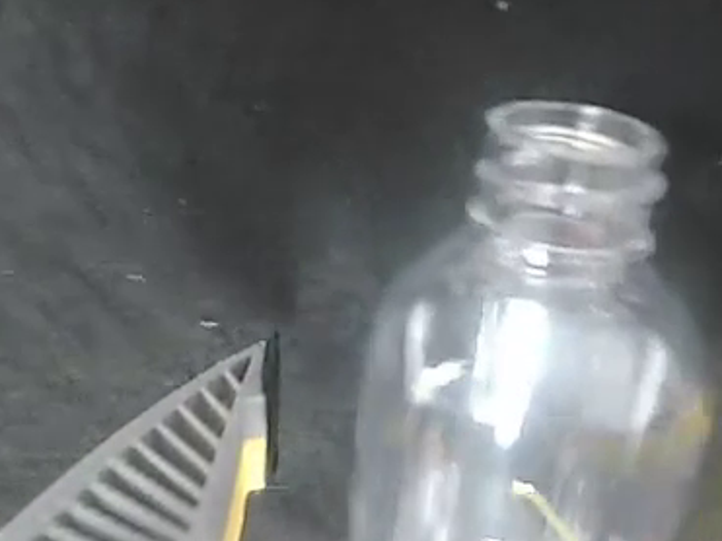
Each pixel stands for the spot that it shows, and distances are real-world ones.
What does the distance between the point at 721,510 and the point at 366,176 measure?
0.075 meters

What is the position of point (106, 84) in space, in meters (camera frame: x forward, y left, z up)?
(0.119, 0.034, 0.025)

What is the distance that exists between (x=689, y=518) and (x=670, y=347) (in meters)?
0.029

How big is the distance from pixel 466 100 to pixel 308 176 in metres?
0.024

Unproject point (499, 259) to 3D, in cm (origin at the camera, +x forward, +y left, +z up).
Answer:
(12.1, -1.9, 0.1)

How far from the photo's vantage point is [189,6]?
0.115m

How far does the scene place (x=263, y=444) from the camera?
116 mm

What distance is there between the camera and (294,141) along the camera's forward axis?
12.1 cm

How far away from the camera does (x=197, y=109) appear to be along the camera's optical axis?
120 millimetres

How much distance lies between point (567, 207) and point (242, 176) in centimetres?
4.5

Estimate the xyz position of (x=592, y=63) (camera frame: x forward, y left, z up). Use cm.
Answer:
(11.4, -3.0, 2.7)

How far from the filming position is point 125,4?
115 millimetres

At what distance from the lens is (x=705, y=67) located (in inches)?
4.47

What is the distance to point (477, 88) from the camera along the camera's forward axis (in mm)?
117

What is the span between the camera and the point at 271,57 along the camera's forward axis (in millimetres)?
117

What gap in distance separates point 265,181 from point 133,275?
0.025 meters

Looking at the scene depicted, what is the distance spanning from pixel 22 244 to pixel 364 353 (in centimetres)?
5.2

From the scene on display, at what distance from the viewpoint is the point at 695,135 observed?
117 mm

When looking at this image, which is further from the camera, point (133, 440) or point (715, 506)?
point (715, 506)
